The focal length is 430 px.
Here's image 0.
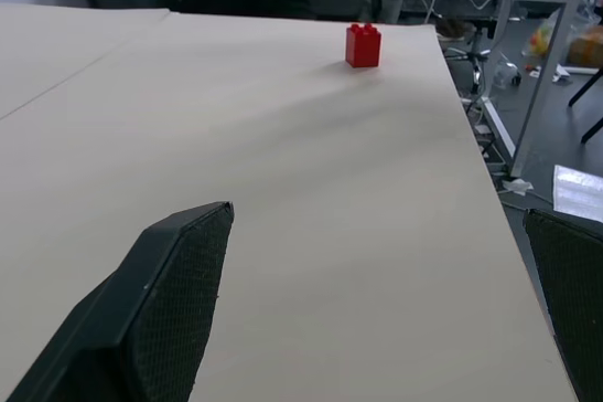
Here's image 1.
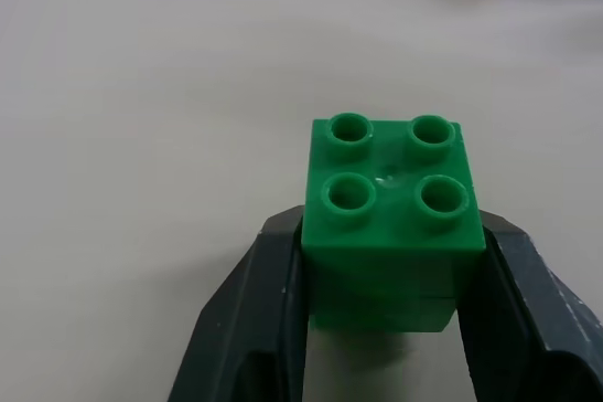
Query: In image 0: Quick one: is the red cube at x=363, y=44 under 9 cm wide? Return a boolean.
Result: true
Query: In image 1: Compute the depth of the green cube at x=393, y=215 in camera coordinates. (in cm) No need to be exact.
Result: The green cube at x=393, y=215 lies at roughly 7 cm from the camera.
